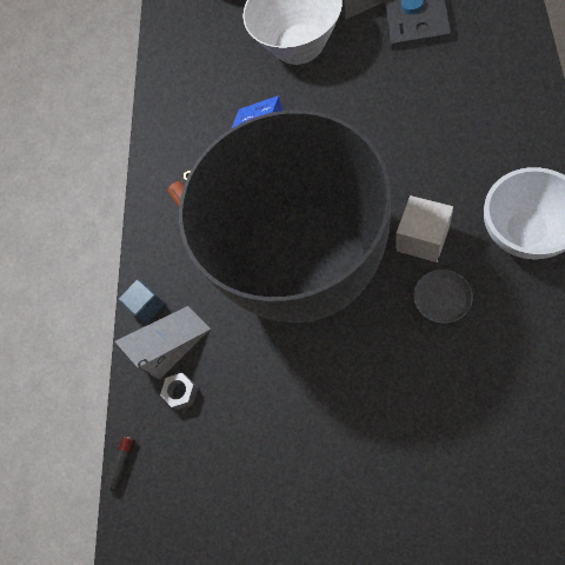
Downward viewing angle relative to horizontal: 66 degrees
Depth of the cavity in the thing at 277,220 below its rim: 14 cm
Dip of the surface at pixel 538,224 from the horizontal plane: 1 degree
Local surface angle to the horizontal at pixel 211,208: 83 degrees
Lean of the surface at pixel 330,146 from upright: 5 degrees
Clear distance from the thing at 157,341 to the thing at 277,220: 6 cm
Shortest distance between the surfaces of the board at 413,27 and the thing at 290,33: 7 cm
